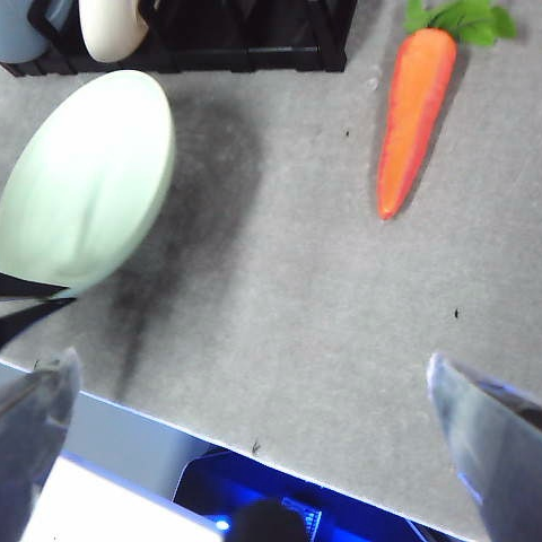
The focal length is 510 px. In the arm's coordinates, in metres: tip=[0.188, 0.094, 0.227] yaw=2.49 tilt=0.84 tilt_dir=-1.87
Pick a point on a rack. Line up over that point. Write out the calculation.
Rack: at (226, 34)
Spot straight below the gripper: (377, 438)
Error right in the image ≈ -0.102 m
Error up in the image ≈ 0.347 m
Image right, in the arm's axes = (cos(yaw), sin(yaw)) = (cos(2.49), sin(2.49)) = (-0.795, 0.606)
Image up, in the arm's axes = (-sin(yaw), cos(yaw)) = (-0.606, -0.795)
Move = error right · image right + error up · image up = -0.102 · (-0.795, 0.606) + 0.347 · (-0.606, -0.795) = (-0.129, -0.338) m
Target = tip + move = (0.188, 0.094) + (-0.129, -0.338) = (0.059, -0.244) m
Distance to move = √((-0.129)² + (-0.338)²) = 0.362 m
Lined up already (within 0.02 m)? 0.362 ≥ 0.02, so no
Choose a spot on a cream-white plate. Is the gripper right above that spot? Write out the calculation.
Cream-white plate: at (110, 23)
Spot straight below the gripper: (377, 438)
Error right in the image ≈ -0.168 m
Error up in the image ≈ 0.306 m
Image right, in the arm's axes = (cos(yaw), sin(yaw)) = (cos(2.49), sin(2.49)) = (-0.795, 0.606)
Image up, in the arm's axes = (-sin(yaw), cos(yaw)) = (-0.606, -0.795)
Move = error right · image right + error up · image up = -0.168 · (-0.795, 0.606) + 0.306 · (-0.606, -0.795) = (-0.052, -0.345) m
Target = tip + move = (0.188, 0.094) + (-0.052, -0.345) = (0.136, -0.251) m
Distance to move = √((-0.052)² + (-0.345)²) = 0.349 m
Lined up (within 0.02 m)? 0.349 ≥ 0.02, so no
